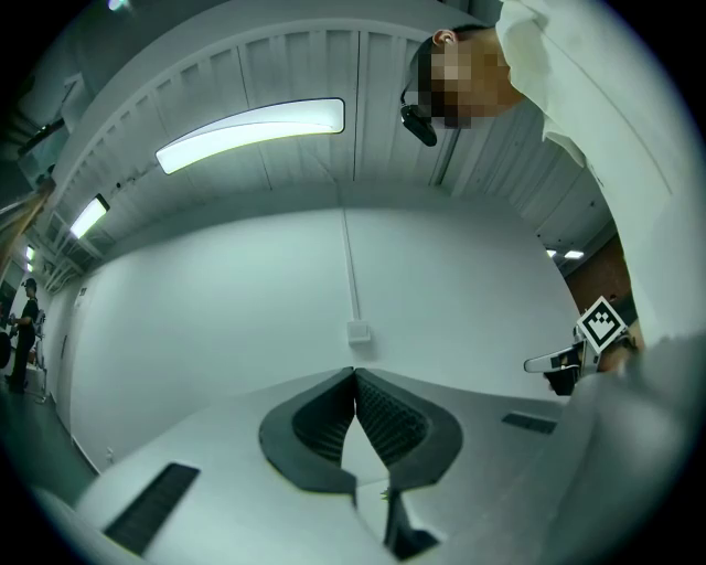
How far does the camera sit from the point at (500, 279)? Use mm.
853 millimetres.
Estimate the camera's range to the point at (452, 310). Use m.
0.743 metres.
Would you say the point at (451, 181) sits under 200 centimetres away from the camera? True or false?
True.
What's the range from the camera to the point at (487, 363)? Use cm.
60.9 centimetres.
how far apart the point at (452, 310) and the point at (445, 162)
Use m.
1.314 metres.
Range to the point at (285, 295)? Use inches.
29.6 inches.
